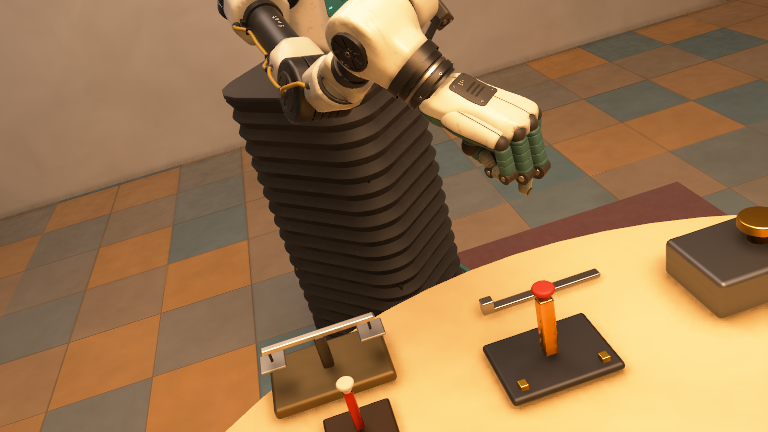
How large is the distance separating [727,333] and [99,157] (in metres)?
3.480

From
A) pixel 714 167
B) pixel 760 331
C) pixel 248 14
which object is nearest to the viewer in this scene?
pixel 760 331

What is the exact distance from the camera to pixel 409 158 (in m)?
1.400

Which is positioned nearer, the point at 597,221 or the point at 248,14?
the point at 248,14

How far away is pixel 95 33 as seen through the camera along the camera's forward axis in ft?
10.708

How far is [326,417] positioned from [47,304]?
2.301 meters

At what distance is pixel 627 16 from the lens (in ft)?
12.789

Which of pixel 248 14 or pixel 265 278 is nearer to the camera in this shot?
pixel 248 14

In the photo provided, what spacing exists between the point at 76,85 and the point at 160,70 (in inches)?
17.40

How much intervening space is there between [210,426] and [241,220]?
1232 millimetres

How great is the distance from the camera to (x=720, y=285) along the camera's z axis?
0.788 meters

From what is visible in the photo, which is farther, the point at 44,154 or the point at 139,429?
the point at 44,154

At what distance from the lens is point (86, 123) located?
3463 mm

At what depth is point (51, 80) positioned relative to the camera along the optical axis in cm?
332.1

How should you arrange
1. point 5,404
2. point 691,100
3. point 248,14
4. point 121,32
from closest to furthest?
1. point 248,14
2. point 5,404
3. point 691,100
4. point 121,32

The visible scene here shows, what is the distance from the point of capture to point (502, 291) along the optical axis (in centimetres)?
95.8

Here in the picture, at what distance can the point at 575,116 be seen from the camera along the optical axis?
10.133ft

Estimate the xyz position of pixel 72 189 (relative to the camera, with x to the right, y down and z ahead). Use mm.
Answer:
(-1792, -152, 3615)

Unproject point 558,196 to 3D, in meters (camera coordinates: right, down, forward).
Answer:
(0.698, -0.078, 2.515)

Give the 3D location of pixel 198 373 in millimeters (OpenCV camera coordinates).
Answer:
(-616, 523, 2086)

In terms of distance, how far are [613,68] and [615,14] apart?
59.1 centimetres

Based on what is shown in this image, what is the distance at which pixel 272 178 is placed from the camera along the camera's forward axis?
1.462 m

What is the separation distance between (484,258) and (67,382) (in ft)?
5.026
